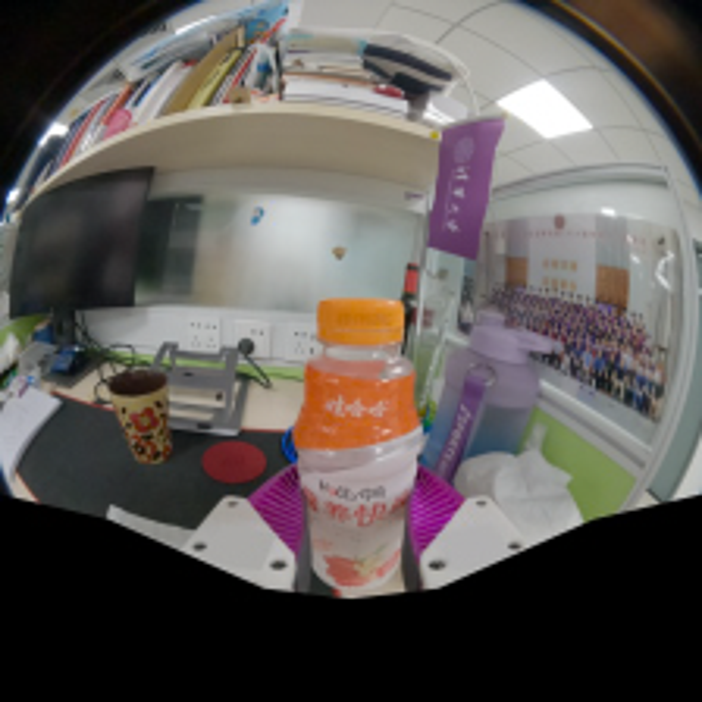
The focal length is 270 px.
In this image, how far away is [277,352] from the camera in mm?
596

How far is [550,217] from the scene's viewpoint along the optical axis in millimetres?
235

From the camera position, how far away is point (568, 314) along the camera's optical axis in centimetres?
23.1

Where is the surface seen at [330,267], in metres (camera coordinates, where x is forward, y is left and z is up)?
(0.601, 0.050, 0.185)

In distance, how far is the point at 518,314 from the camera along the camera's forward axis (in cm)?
31.4

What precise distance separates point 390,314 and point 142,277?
2.258 feet

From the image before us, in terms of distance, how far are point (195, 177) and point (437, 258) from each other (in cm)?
59.3

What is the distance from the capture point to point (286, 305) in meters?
0.61

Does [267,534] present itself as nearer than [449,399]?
Yes

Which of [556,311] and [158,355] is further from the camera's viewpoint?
[158,355]

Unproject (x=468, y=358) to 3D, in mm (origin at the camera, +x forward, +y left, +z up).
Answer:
(273, -123, -10)

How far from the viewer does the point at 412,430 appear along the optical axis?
10.1cm

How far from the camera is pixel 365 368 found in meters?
0.10

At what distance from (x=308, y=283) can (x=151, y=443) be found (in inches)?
18.17

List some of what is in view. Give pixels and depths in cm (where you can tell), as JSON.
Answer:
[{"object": "dark monitor", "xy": [79, 242]}, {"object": "purple banner", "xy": [465, 195], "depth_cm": 28.2}, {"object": "patterned paper cup", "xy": [136, 412], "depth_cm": 23.3}, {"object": "clear plastic bottle", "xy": [355, 440]}, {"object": "shelf", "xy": [236, 142], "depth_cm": 34.6}]

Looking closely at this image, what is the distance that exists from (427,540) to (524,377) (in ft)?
0.75

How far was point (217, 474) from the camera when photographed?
0.952 ft

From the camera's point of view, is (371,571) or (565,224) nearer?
(371,571)
